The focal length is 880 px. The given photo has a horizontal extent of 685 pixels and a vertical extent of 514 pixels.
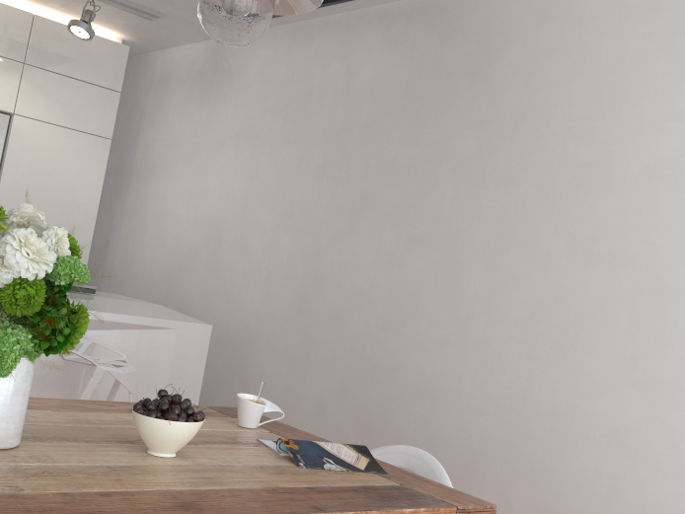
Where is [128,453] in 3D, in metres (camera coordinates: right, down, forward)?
(-0.42, 0.38, 1.74)

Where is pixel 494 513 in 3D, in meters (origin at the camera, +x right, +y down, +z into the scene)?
(0.31, 0.53, 1.84)

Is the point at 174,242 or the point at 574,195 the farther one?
the point at 174,242

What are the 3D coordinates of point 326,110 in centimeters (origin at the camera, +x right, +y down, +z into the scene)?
(-8, -73, 436)

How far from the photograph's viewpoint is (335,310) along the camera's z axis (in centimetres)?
407

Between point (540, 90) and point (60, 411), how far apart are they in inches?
85.7

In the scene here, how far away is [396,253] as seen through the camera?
382cm

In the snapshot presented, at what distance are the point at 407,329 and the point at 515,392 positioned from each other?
0.62m

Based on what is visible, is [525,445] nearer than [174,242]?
Yes

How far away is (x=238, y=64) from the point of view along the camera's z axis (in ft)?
16.6

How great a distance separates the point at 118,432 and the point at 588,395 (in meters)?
1.71

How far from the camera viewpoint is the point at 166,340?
3.78 meters

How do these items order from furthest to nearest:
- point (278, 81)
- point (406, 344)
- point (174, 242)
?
point (174, 242) > point (278, 81) > point (406, 344)

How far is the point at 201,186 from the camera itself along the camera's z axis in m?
5.14

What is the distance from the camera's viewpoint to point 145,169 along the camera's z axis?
571 centimetres

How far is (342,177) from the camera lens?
4.18m

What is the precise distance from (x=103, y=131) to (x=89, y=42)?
0.56 meters

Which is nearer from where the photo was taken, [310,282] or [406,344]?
[406,344]

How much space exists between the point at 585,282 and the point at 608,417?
468mm

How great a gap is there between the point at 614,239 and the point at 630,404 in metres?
0.56

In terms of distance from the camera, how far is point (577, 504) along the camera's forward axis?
2978 millimetres

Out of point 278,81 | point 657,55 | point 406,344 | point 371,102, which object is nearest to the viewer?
point 657,55

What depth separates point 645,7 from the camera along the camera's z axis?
120 inches
